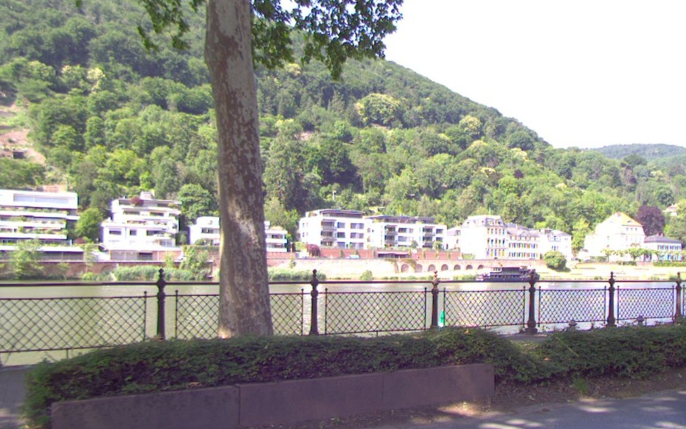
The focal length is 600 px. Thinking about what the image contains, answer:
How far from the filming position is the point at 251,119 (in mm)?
7717

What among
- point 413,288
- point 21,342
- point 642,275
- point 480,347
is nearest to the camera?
point 480,347

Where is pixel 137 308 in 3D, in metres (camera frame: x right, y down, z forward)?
(-3.03, 1.35, 9.09)

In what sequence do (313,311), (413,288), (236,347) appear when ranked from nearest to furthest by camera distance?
(236,347)
(313,311)
(413,288)

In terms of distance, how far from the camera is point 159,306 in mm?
9261

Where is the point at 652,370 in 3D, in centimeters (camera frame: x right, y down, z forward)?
(434, 209, 797)

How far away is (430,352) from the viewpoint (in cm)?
664

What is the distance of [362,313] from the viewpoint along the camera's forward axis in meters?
10.6

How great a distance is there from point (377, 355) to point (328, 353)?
0.56m

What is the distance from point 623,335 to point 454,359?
2.65 m

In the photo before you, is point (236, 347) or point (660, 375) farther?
point (660, 375)

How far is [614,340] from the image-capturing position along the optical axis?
756 cm

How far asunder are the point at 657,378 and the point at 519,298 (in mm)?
4516

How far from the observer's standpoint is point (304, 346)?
5916 mm

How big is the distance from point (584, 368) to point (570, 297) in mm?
5898

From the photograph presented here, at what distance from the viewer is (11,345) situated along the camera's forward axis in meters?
8.42

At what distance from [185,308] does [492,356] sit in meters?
4.97

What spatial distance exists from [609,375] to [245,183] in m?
5.32

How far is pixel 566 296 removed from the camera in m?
13.0

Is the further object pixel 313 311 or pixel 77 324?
pixel 313 311

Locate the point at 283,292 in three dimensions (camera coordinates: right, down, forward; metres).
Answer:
(-1.00, 1.27, 10.07)

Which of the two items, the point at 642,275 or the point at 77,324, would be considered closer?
the point at 77,324

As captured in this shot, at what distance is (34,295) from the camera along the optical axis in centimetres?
859
